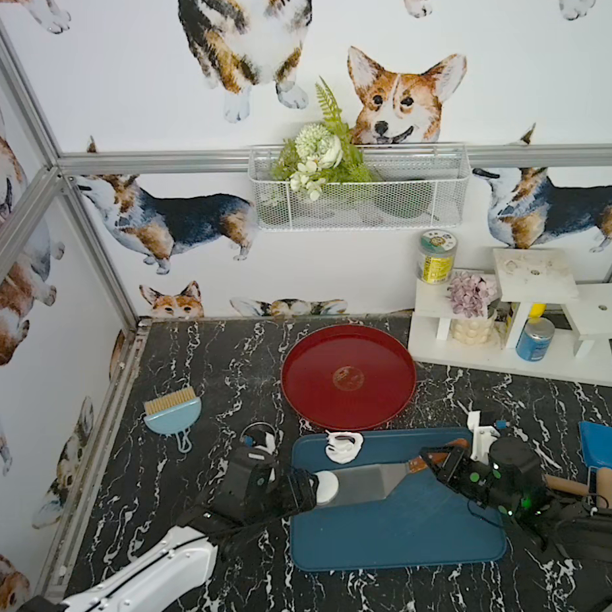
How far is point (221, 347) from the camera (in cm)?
119.0
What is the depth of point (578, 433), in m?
1.020
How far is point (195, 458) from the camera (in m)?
0.991
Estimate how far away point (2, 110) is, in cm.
81.7
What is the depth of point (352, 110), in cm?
89.1
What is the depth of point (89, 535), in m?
0.895
